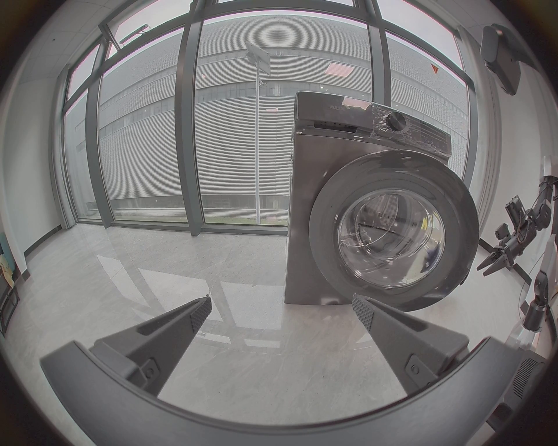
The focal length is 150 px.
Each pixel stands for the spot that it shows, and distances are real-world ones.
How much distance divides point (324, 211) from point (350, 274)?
272mm

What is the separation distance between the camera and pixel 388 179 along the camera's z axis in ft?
1.253

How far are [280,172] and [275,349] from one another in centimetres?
110.5

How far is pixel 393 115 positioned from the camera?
1.007ft

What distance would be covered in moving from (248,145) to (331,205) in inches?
36.21

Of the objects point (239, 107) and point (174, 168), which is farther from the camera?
point (174, 168)

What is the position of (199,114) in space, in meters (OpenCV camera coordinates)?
(-0.624, -0.856, 0.957)

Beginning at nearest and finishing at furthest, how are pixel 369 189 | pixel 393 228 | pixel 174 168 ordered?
pixel 369 189, pixel 393 228, pixel 174 168

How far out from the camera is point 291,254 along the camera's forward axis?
1.766ft

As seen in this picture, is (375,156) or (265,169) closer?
(375,156)

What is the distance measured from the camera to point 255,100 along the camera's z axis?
0.912 meters

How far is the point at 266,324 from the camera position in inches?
23.28

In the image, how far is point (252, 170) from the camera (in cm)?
114.4

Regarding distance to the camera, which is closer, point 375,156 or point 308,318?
point 375,156

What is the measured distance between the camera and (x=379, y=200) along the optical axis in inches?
17.26

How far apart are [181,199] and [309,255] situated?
1.269m

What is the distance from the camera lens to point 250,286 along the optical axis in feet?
2.588

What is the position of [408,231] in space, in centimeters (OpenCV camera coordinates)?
(47.7, 3.1, 45.4)

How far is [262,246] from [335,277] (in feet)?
2.312

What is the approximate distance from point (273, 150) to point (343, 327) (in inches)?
46.49

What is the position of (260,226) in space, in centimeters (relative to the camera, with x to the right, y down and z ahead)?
(-16.2, 3.1, 133.7)

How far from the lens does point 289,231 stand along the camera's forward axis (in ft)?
1.650

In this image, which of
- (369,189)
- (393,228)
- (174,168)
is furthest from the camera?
(174,168)
